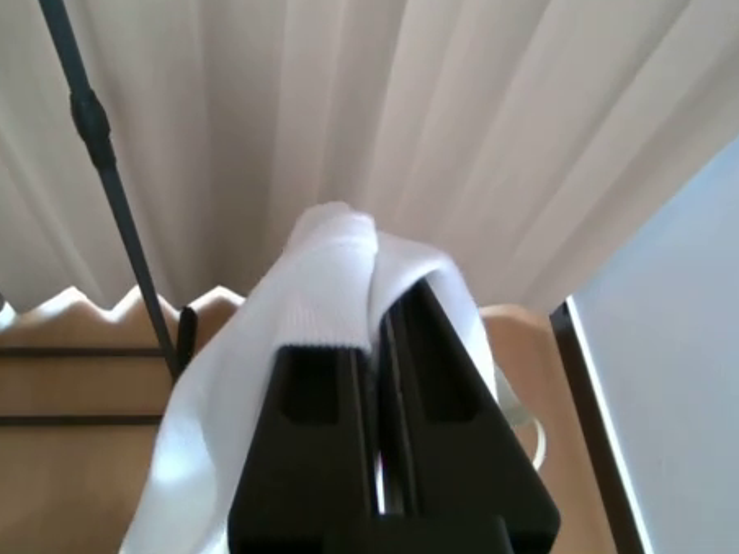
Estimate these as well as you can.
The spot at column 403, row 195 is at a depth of 103.7 centimeters.
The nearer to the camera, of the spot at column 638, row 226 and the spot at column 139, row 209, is the spot at column 139, row 209.
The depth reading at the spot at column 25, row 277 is 113.0 centimeters.
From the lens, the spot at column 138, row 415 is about 116.0 centimeters away.
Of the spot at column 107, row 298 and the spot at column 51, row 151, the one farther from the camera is the spot at column 107, row 298.
